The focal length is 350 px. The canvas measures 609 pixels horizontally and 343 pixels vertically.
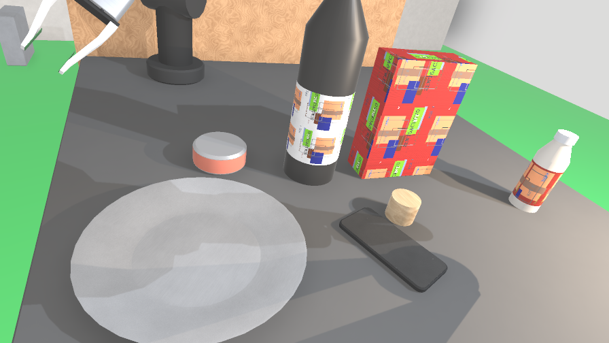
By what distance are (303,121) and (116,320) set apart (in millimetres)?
335

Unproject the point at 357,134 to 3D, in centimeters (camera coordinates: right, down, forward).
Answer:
(9.2, -6.5, 61.9)

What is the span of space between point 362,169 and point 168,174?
0.315m

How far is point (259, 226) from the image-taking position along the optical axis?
465mm

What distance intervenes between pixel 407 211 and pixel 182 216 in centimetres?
31.3

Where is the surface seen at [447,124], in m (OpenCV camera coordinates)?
(0.247, -0.080, 0.608)

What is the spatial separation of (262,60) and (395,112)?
2.007 feet

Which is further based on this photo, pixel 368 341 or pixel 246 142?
pixel 246 142

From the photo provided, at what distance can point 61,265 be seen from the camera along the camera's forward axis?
378 millimetres

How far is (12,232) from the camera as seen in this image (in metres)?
1.394

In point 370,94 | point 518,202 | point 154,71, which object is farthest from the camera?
point 154,71

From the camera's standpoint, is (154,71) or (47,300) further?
(154,71)

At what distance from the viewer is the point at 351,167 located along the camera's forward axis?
64.1 centimetres

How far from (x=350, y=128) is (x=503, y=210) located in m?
0.335

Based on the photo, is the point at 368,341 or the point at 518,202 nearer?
the point at 368,341

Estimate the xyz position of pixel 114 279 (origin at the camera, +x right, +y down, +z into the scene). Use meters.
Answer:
(-0.195, 0.111, 0.363)

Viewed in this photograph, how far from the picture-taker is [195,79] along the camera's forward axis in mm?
832

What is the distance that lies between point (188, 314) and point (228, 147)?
0.279m

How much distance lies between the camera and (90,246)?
380 mm

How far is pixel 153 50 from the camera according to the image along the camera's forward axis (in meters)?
0.921

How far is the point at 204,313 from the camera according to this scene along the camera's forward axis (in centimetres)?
35.1

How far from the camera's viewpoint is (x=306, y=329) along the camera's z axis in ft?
1.190

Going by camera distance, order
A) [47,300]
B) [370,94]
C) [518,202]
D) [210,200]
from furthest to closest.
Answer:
[518,202] > [370,94] > [210,200] > [47,300]
